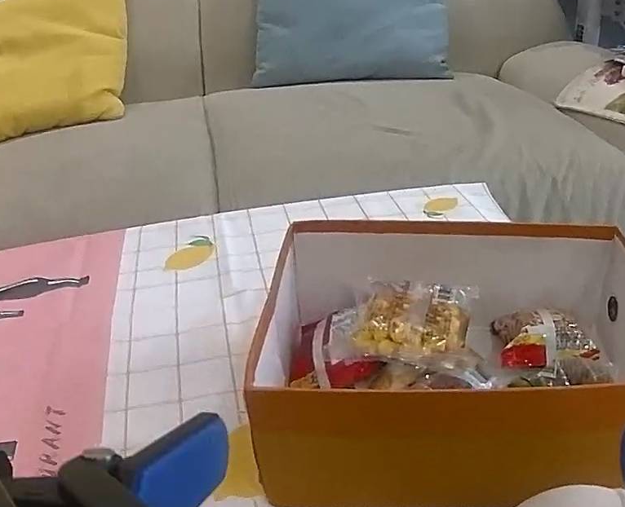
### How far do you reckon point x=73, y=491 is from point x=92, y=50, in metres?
That's roughly 1.302 m.

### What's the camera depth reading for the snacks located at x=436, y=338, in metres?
I'd say 0.424 m.

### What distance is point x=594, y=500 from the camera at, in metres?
Estimated at 0.292 m.

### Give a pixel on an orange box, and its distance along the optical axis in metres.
x=477, y=444, 0.359 m

